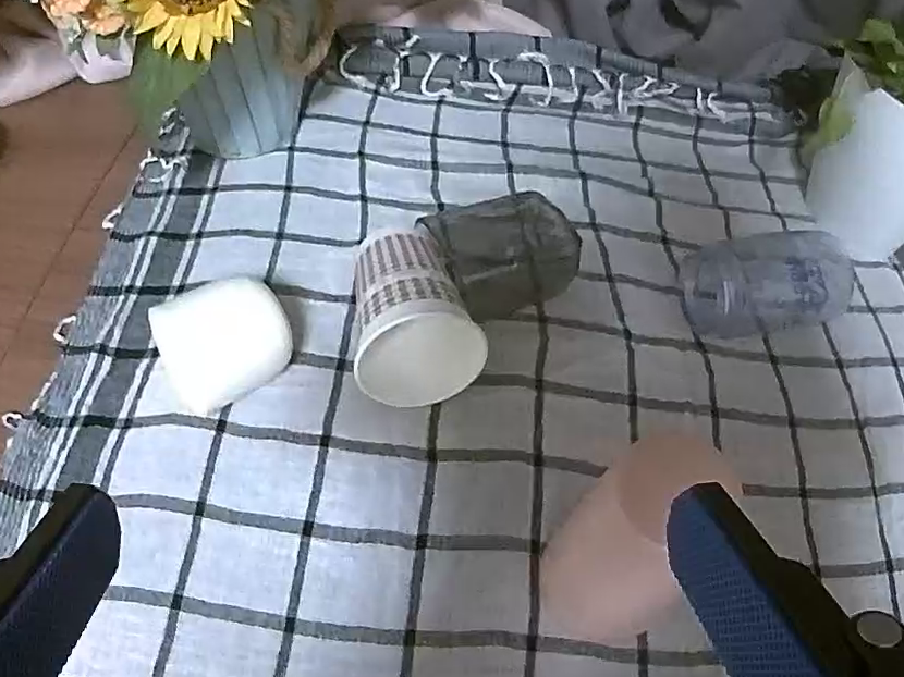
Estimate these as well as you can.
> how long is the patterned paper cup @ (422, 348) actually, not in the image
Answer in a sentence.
At full length, the patterned paper cup @ (422, 348) measures close to 103 millimeters.
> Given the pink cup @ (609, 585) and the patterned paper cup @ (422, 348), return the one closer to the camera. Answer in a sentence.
Of the patterned paper cup @ (422, 348) and the pink cup @ (609, 585), the one nearer the lens is the pink cup.
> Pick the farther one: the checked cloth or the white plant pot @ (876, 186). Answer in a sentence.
Of the checked cloth and the white plant pot @ (876, 186), the more distant from the viewpoint is the white plant pot.
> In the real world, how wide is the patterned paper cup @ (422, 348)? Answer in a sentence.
A grasp on the patterned paper cup @ (422, 348) requires a jaw opening of about 60 millimeters.
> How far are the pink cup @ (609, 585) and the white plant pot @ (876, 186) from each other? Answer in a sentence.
As the crow flies, the pink cup @ (609, 585) to the white plant pot @ (876, 186) is 406 millimeters.
